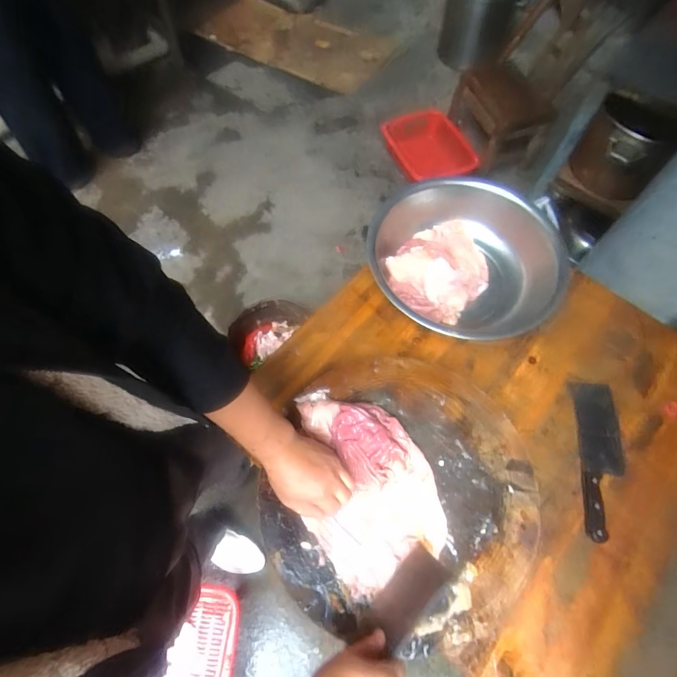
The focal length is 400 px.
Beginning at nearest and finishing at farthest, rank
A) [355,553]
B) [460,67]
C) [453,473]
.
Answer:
[355,553]
[453,473]
[460,67]

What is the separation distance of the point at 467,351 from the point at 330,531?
428 mm

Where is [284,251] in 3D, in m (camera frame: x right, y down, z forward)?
(-0.229, -0.366, 1.658)

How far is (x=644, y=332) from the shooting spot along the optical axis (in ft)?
2.676

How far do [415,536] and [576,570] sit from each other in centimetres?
29.2

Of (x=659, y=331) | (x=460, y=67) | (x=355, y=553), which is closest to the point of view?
(x=355, y=553)

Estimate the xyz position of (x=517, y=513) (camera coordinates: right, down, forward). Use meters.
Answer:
(0.265, 0.258, 0.584)

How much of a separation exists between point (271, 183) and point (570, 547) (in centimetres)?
167.3

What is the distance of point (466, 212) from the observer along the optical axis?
882mm

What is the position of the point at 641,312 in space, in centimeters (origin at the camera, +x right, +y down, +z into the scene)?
(63.8, -5.6, 83.3)

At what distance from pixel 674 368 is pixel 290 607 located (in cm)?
111.9

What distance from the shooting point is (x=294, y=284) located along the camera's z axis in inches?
63.04

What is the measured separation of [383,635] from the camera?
45.2 cm

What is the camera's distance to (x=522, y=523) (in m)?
0.578

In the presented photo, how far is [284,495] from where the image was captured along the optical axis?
1.759 ft

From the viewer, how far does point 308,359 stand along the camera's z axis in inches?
30.27

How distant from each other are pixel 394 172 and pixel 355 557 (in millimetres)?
1684

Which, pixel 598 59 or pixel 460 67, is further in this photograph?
pixel 460 67

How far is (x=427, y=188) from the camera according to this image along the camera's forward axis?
2.809 ft

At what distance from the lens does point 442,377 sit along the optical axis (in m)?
0.671

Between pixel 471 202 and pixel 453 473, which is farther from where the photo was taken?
pixel 471 202

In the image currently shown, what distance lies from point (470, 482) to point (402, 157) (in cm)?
161.5

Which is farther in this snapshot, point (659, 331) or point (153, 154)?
point (153, 154)
